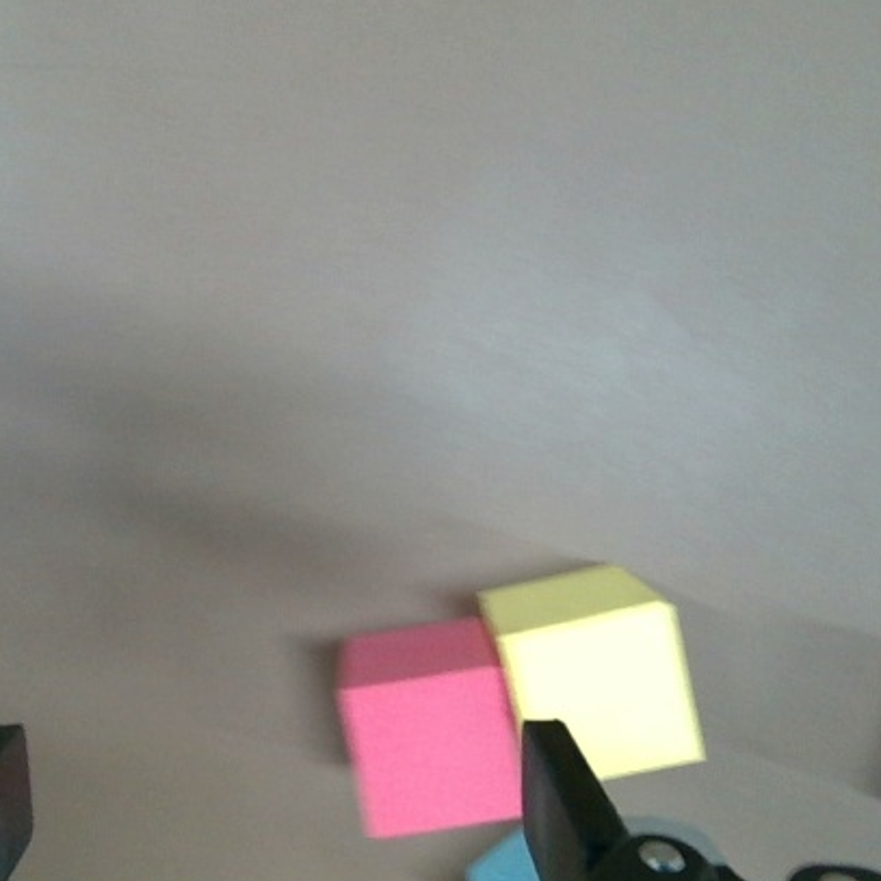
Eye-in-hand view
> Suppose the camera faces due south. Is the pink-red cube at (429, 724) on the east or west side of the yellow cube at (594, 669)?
East.
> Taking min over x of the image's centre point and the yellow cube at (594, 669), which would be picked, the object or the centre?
The centre.
